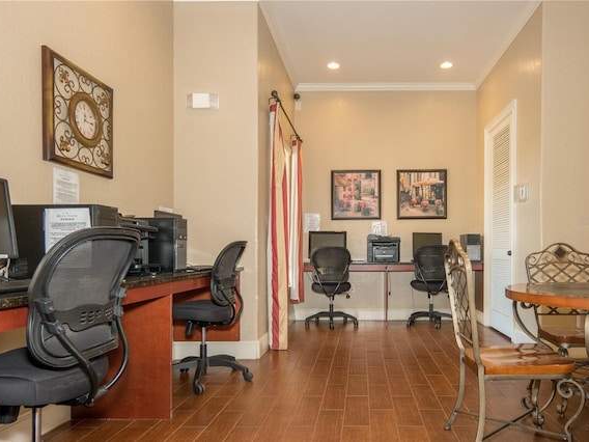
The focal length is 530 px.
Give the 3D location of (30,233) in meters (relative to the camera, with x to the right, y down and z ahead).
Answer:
(-1.19, 0.06, 2.37)

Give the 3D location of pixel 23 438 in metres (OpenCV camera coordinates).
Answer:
(-1.30, 1.04, 2.52)

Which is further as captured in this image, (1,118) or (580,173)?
(580,173)

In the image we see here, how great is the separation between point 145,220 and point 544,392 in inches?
109

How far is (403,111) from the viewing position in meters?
7.12

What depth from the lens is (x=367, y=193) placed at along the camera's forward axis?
708cm

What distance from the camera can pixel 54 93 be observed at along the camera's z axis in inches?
108

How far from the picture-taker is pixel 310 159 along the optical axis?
281 inches

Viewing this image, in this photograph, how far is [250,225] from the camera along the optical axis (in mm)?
4482

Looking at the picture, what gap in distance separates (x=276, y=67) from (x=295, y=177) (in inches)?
54.8

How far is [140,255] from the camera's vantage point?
3.24 meters

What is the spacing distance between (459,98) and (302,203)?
2.52 m

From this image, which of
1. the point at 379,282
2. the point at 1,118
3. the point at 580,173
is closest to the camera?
the point at 1,118

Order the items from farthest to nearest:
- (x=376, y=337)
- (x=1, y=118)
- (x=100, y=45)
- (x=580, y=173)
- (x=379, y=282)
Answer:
(x=379, y=282), (x=376, y=337), (x=580, y=173), (x=100, y=45), (x=1, y=118)

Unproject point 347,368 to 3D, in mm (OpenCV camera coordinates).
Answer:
(415, 1148, 4133)

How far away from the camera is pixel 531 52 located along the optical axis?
4824mm

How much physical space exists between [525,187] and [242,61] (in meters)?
2.80

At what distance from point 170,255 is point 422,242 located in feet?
14.2

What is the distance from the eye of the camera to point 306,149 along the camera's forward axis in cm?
716

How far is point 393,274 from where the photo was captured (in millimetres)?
7024

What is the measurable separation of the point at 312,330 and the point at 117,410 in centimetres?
340

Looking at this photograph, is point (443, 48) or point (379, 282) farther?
point (379, 282)

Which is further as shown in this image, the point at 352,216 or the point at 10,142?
the point at 352,216
